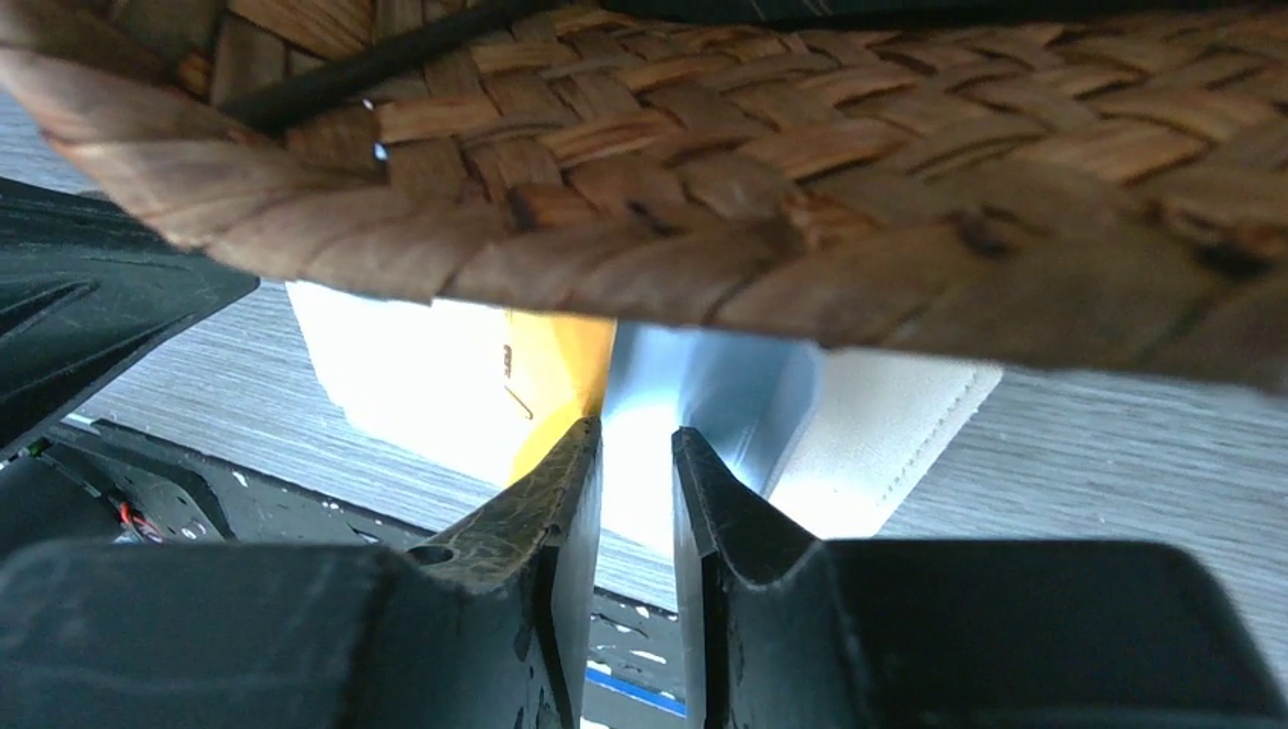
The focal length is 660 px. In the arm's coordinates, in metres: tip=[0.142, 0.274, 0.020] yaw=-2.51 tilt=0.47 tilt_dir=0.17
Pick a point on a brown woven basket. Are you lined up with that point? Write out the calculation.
Brown woven basket: at (995, 190)
Spot straight below the gripper: (635, 439)
Offset right in the image ≈ 0.050 m
Offset up in the image ≈ 0.091 m
Image right, in the arm's axes = (cos(yaw), sin(yaw)) = (cos(-2.51), sin(-2.51)) = (-0.807, -0.590)
Image up, in the arm's axes = (-sin(yaw), cos(yaw)) = (0.590, -0.807)
Move = offset right × image right + offset up × image up = 0.050 × (-0.807, -0.590) + 0.091 × (0.590, -0.807) = (0.013, -0.103) m
Target = tip + move = (0.142, 0.274) + (0.013, -0.103) = (0.155, 0.171) m
Length of the move = √(0.013² + (-0.103)²) = 0.104 m
Lined up (within 0.02 m)? 0.104 ≥ 0.02, so no
